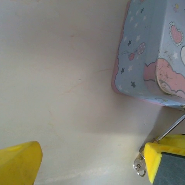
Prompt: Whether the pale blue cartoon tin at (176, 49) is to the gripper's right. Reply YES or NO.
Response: YES.

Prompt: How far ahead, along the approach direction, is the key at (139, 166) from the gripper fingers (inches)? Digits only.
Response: 2.4

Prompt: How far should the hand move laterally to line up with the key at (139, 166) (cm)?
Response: 2.9 right

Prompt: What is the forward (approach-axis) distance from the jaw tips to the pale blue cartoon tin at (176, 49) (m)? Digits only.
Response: 0.056

